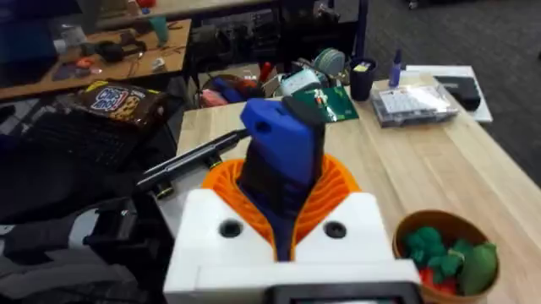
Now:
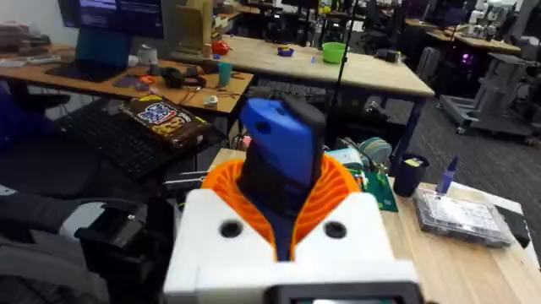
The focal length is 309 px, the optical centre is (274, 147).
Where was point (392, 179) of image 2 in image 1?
[348, 88]
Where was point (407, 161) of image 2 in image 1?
[356, 68]
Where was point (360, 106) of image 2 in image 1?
[309, 15]
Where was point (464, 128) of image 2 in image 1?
[416, 2]
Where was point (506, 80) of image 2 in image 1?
out of view
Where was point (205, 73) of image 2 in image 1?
[141, 34]
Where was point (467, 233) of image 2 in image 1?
[419, 117]
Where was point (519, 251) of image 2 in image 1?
[465, 117]
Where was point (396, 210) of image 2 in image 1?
[356, 117]
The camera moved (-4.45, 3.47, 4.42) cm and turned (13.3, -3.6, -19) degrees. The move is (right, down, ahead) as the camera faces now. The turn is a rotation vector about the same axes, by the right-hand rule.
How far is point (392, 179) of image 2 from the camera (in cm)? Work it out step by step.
Same point in image 1: (348, 88)
Lens distortion: small
Corrected for the turn = (348, 88) rotated by (-13.3, 3.6, 19) degrees = (372, 189)
Disparity in x = 372 - 392 = -20 px
Pixels from centre = 372 - 274 = 98 px
Depth = (focal length * move right - pixels from centre * move ahead) / disparity = (309 * (-4.45) - 98 * 4.42) / (-20) = (-1375.05 - 433.16) / (-20) = -1808.21 / (-20) = 90.4 cm
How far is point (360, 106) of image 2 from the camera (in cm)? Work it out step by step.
Same point in image 1: (309, 15)
Lens distortion: small
Corrected for the turn = (309, 15) rotated by (-13.3, 3.6, 19) degrees = (354, 111)
Disparity in x = 354 - 360 = -6 px, too small to triangulate
Depth by eye ~ 273.4 cm
